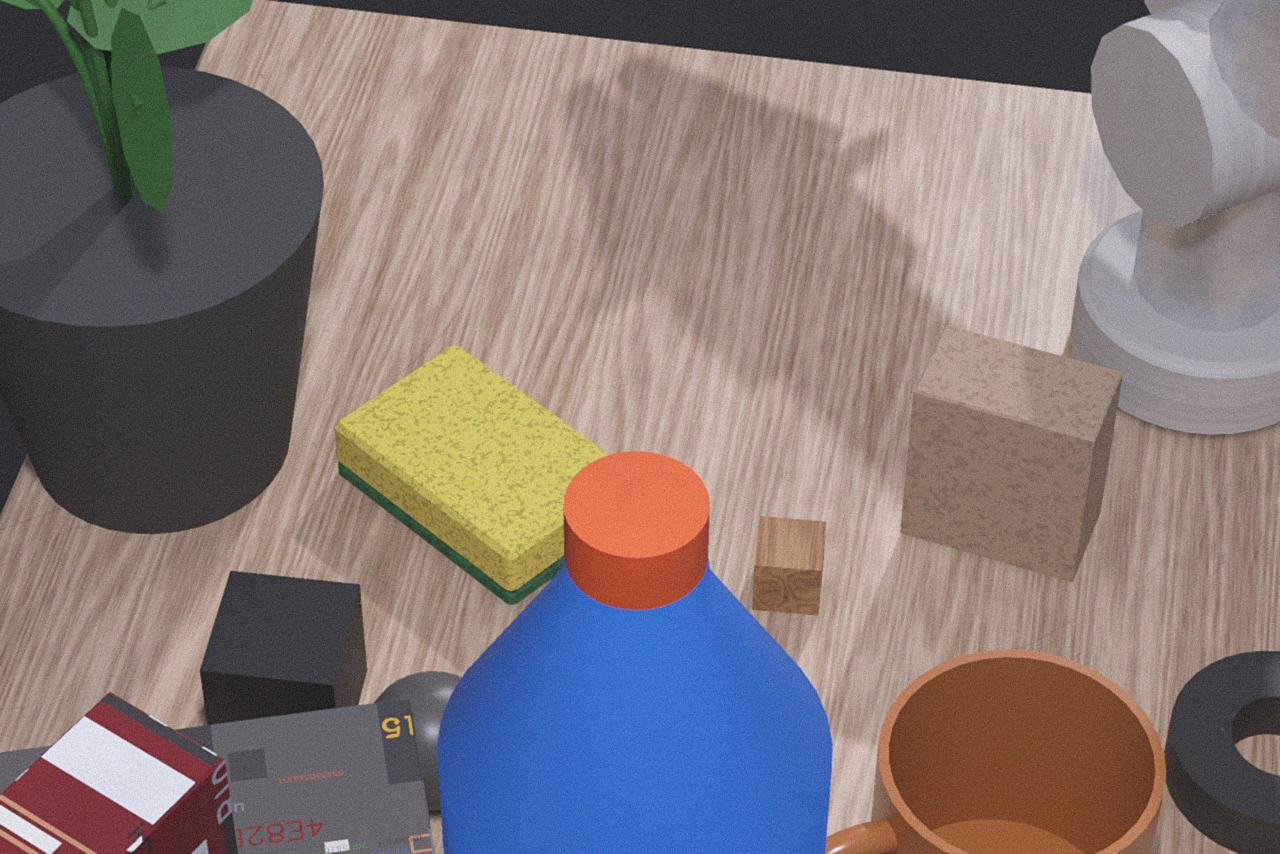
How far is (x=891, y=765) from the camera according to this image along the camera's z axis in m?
0.911

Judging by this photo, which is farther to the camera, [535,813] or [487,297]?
[487,297]

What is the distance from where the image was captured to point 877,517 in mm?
1062

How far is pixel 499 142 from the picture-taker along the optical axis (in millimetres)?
1199

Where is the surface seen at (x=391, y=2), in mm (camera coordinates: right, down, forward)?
(-221, -377, 2781)

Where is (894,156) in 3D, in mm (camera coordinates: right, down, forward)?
(97, -103, 1195)

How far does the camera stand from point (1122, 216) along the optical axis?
46.12 inches

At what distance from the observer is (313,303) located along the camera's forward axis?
1.135 meters

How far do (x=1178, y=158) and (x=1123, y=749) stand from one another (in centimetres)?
21.1

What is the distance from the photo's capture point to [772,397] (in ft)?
3.618

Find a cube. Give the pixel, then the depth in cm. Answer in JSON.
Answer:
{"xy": [283, 648], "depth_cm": 96.5}

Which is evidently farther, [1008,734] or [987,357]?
[987,357]

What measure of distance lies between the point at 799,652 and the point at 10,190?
0.295 meters

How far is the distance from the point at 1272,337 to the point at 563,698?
48.8 cm

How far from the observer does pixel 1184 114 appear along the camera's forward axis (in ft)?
3.286

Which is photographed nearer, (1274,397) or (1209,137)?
(1209,137)

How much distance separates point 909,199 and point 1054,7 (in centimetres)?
165.2

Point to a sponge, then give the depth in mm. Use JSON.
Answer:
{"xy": [468, 469], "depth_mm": 1042}

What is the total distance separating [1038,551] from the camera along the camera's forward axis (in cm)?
103.7
